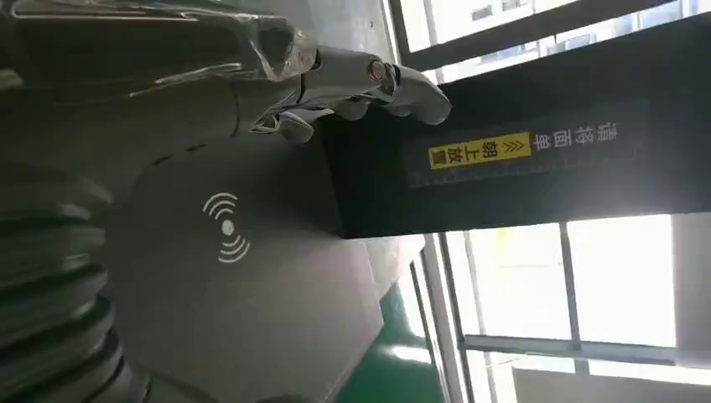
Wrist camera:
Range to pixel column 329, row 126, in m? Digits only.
0.474
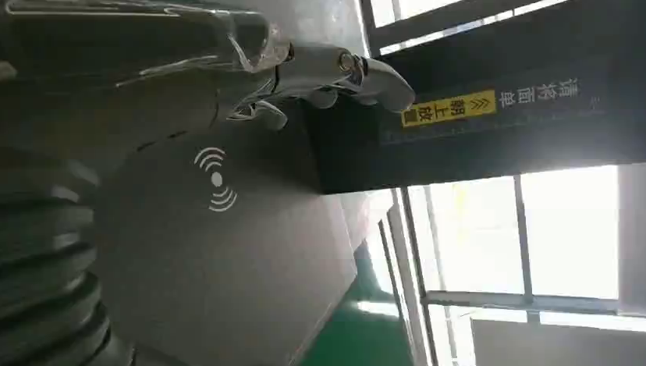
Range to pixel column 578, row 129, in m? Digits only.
0.337
